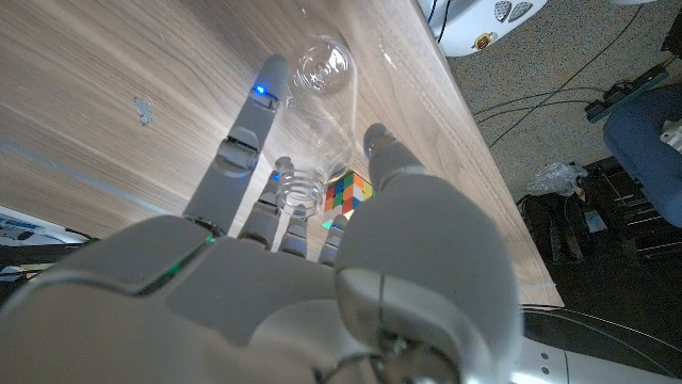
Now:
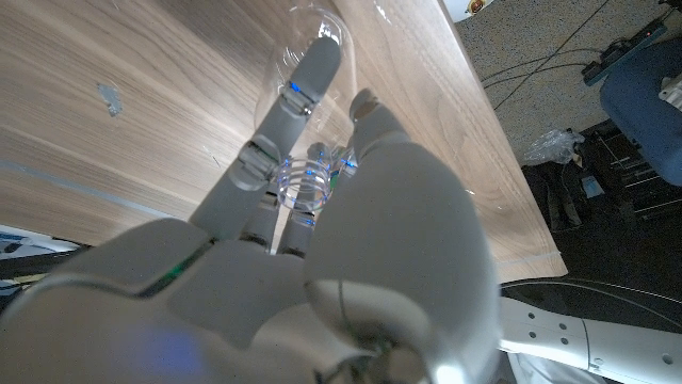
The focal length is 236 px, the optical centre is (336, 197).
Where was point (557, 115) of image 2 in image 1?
[561, 148]
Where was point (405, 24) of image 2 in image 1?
[408, 69]
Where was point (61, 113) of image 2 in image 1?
[98, 119]
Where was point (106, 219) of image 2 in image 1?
[120, 216]
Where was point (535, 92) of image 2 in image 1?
[539, 124]
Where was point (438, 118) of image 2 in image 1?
[436, 150]
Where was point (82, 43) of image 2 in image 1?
[128, 64]
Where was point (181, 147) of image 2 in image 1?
[200, 157]
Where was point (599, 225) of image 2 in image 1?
[600, 261]
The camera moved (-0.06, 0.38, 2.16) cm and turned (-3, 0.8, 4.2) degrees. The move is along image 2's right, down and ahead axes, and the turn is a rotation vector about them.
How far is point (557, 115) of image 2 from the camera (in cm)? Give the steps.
Same point in image 1: (561, 148)
Lens distortion: small
Corrected for the turn = (561, 148) rotated by (3, -0.8, -4.2) degrees = (553, 119)
Disparity in x = 553 - 557 = -4 px, too small to triangulate
Depth by eye: about 113.8 cm
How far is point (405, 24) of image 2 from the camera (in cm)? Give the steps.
Same point in image 1: (408, 69)
Lens distortion: small, but non-square pixels can throw off triangulation
Depth by eye: about 17.6 cm
